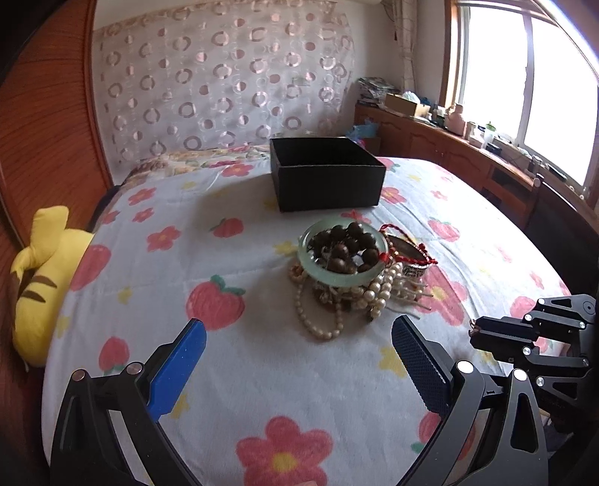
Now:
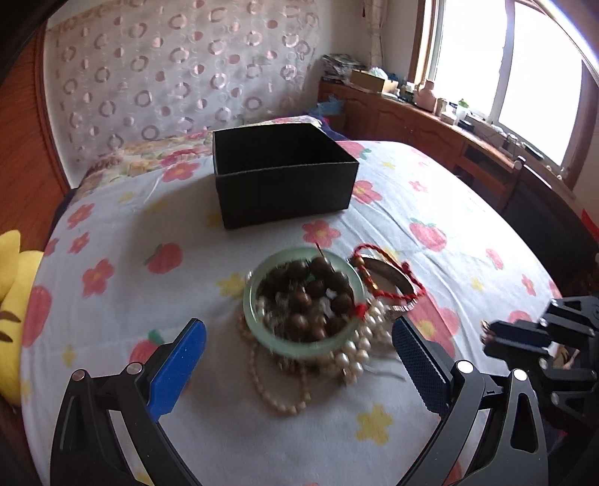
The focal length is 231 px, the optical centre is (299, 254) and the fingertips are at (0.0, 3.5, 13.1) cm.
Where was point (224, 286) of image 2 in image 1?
[279, 248]
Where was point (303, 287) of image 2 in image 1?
[342, 242]
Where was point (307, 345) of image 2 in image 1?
[344, 275]
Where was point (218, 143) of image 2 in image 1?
[274, 149]
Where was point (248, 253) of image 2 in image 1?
[299, 228]
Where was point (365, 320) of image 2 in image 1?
[388, 272]
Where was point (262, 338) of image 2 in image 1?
[311, 272]
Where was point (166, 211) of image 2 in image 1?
[228, 197]
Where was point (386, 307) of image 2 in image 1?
[405, 266]
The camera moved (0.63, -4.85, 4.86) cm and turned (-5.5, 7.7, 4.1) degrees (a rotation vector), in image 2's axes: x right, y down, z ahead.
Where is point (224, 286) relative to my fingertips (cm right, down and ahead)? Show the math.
Match in image 1: (279, 248)
Lens distortion: small
Corrected for the turn = (279, 248) rotated by (5.5, -7.7, -4.1) degrees = (246, 228)
Parallax in y = 228 - 286 = -58 px
Pixels from centre = 228 - 254 = -26 px
Depth = (focal length * move down - pixels from centre * move ahead) / parallax = (231 * (-4.85) - (-26) * 4.86) / (-58) = (-1120.35 - (-126.36)) / (-58) = -993.99 / (-58) = 17.1 cm
Right of the camera ≈ -5.8 cm
Down from the camera ≈ 2.5 cm
From the fingertips = (right, down, depth) - fingertips = (-5.8, 2.5, 17.1) - (0.0, 3.5, 13.1) = (-5.8, -1.0, 4.0) cm
Between the fingers? no
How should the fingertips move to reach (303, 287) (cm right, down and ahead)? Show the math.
Match in image 1: (342, 242)
Lens distortion: small
Corrected for the turn = (342, 242) rotated by (5.5, -7.7, -4.1) degrees = (309, 218)
Parallax in y = 218 - 287 = -69 px
Pixels from centre = 218 - 254 = -36 px
Depth = (focal length * move down - pixels from centre * move ahead) / parallax = (231 * (-4.85) - (-36) * 4.86) / (-69) = (-1120.35 - (-174.96)) / (-69) = -945.39 / (-69) = 13.7 cm
Right of the camera = (x - centre x) * depth / focal length = (303 - 299) * 13.7 / 231 = 0.2 cm
Down from the camera = (y - centre y) * depth / focal length = (287 - 254) * 13.7 / 231 = 2.0 cm
From the fingertips = (right, down, depth) - fingertips = (0.2, 2.0, 13.7) - (0.0, 3.5, 13.1) = (0.2, -1.5, 0.6) cm
Between the fingers? maybe
